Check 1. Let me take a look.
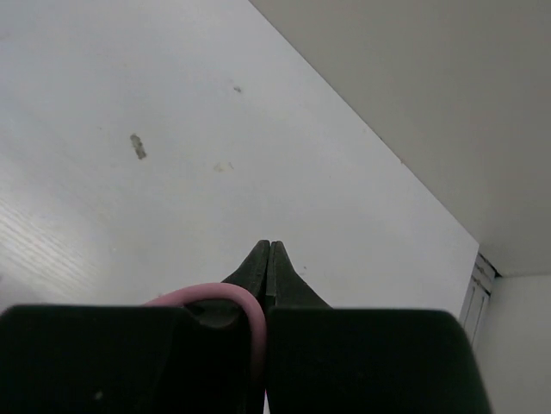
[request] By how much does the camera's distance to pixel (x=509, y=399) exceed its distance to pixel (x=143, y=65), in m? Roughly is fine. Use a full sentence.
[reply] How much farther pixel (x=509, y=399) is than pixel (x=143, y=65) from the camera: 0.10 metres.
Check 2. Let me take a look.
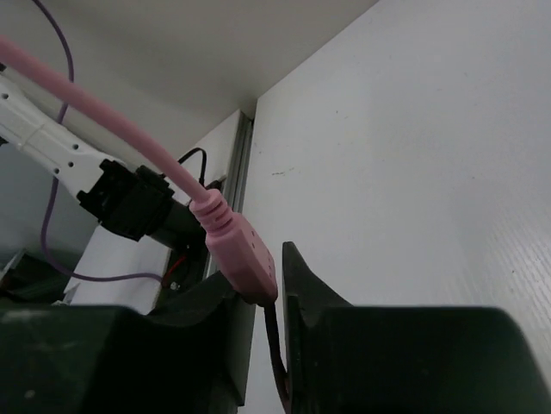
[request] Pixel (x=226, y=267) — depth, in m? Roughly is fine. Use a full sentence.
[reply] From the viewpoint of this photo, pixel (x=226, y=267) is 0.09 metres away.
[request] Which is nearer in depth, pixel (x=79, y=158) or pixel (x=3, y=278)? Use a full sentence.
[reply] Between pixel (x=79, y=158) and pixel (x=3, y=278), the lens is nearest to pixel (x=79, y=158).
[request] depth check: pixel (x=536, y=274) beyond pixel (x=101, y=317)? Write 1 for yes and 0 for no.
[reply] 1
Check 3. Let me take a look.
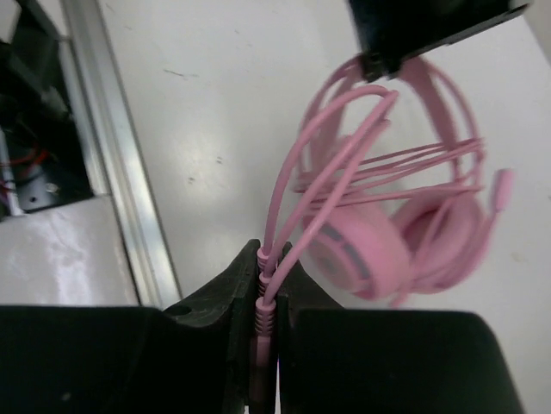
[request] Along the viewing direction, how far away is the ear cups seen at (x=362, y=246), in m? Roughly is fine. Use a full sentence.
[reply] From the look of it, the ear cups seen at (x=362, y=246) are 0.24 metres from the camera.
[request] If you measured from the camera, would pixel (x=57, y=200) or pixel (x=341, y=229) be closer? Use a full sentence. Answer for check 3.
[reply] Comparing pixel (x=57, y=200) and pixel (x=341, y=229), the smaller distance from the camera belongs to pixel (x=341, y=229).
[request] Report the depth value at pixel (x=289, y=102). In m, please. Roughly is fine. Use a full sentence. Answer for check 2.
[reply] Seen from the camera, pixel (x=289, y=102) lies at a depth of 0.55 metres.
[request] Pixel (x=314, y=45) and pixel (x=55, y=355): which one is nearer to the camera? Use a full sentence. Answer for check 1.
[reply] Comparing pixel (x=314, y=45) and pixel (x=55, y=355), the smaller distance from the camera belongs to pixel (x=55, y=355).
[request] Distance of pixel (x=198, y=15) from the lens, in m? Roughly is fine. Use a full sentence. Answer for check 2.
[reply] The distance from the camera to pixel (x=198, y=15) is 0.55 metres.
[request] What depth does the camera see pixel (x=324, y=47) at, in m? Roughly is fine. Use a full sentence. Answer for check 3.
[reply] Seen from the camera, pixel (x=324, y=47) lies at a depth of 0.49 metres.
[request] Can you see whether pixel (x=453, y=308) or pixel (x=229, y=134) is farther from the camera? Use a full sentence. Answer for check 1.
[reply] Between pixel (x=229, y=134) and pixel (x=453, y=308), the one that lies farther from the camera is pixel (x=453, y=308).
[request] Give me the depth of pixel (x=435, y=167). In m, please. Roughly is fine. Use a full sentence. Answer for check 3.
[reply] From where the picture was taken, pixel (x=435, y=167) is about 0.48 metres away.
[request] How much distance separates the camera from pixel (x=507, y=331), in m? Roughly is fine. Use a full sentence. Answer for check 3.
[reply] In camera coordinates, pixel (x=507, y=331) has a depth of 0.44 metres.
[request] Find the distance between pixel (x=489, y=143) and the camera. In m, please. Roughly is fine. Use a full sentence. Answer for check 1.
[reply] From the look of it, pixel (x=489, y=143) is 0.50 metres from the camera.
